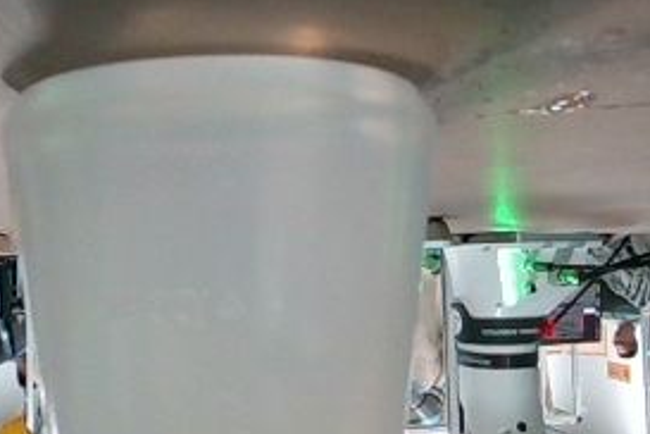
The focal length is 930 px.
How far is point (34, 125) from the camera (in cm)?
12.5
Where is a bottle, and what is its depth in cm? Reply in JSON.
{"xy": [220, 313], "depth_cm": 12.0}
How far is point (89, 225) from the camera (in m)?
0.122
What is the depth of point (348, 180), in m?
0.124
